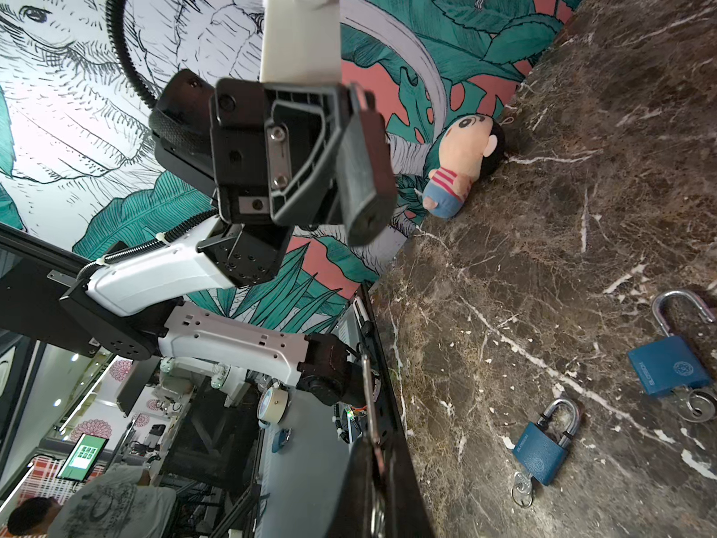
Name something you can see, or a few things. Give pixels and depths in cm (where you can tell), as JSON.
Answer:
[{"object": "thin silver key", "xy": [369, 386]}, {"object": "padlock", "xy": [541, 454], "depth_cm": 25.5}]

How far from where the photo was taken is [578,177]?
37.0 centimetres

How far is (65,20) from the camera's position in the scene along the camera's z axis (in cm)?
51.8

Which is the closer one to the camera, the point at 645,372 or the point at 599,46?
the point at 645,372

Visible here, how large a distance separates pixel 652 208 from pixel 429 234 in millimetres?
364

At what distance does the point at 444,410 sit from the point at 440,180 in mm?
357

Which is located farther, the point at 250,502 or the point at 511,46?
the point at 250,502

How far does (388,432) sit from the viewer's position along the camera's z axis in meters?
0.446

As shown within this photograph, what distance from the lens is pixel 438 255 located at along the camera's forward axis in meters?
0.556

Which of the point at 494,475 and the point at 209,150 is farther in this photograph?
the point at 494,475

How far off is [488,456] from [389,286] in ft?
1.283

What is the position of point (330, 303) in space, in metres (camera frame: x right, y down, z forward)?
(-0.075, 0.091, 0.830)

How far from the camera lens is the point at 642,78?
0.356 meters

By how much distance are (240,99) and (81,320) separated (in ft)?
1.171

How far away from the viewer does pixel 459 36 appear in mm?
584

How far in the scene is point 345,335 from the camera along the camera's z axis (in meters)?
0.737

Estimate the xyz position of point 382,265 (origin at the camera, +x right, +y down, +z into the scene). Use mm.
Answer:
(64, -7, 786)

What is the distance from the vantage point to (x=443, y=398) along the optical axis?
0.394 meters
